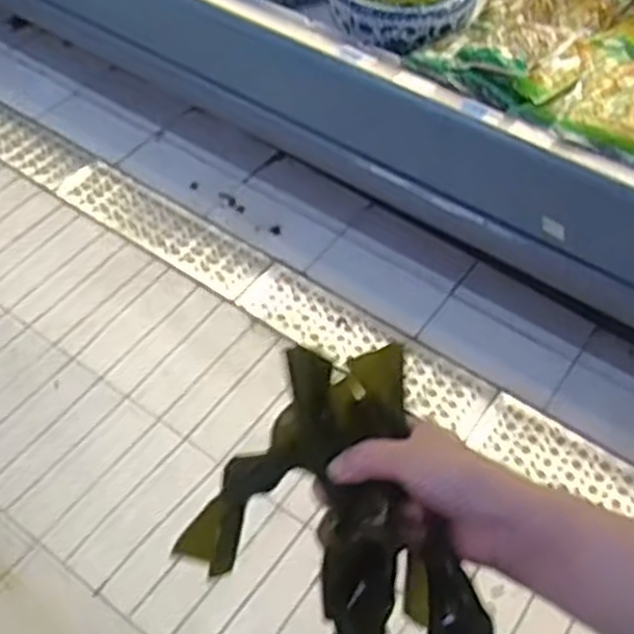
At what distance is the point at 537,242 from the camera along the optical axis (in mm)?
1451

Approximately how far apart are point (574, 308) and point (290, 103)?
2.331ft

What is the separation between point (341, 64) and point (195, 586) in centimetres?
92.6

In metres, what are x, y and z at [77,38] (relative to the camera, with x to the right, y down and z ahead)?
(-0.567, -0.662, 1.950)

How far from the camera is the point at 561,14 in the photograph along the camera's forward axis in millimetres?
1452

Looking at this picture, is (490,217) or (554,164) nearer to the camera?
(554,164)

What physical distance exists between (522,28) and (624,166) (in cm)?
30.7

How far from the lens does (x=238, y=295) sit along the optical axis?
1.703 metres

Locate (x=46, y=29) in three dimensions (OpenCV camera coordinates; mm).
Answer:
(-646, -690, 1967)

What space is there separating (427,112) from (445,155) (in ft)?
0.288

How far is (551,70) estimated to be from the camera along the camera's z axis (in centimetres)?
134.9

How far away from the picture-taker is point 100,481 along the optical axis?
58.68 inches

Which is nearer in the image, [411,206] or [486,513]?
[486,513]

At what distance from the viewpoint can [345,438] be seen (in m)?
0.476

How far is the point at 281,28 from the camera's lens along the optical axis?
156.9 cm

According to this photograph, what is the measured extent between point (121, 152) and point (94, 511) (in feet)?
2.671

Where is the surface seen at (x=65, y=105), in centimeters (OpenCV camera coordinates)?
(-59.2, -50.3, 195.6)

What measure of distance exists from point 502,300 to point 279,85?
0.641 metres

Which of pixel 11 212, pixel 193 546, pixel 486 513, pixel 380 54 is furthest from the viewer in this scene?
pixel 11 212

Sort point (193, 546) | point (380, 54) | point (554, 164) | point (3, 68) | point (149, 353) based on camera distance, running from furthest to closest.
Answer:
point (3, 68), point (149, 353), point (380, 54), point (554, 164), point (193, 546)

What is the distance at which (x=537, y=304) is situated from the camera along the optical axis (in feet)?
5.279

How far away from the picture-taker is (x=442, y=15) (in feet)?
4.718
